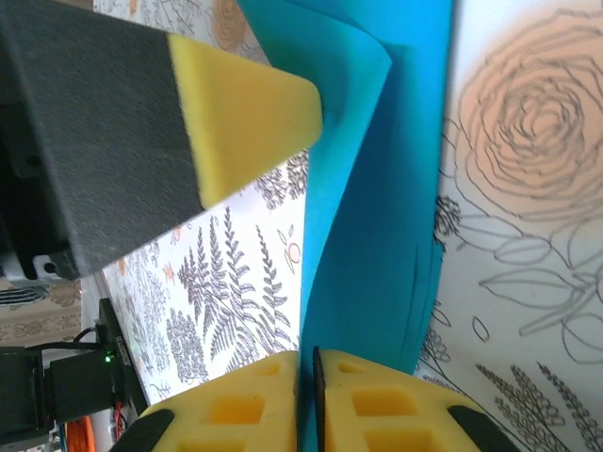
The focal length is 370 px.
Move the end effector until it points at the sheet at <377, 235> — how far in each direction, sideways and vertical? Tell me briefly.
You'd go 0.8 inches right and 1.0 inches up.
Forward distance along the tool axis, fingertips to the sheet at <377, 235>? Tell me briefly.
I'd say 0.9 inches.
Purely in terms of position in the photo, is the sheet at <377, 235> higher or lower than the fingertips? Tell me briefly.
The sheet at <377, 235> is higher in the photo.
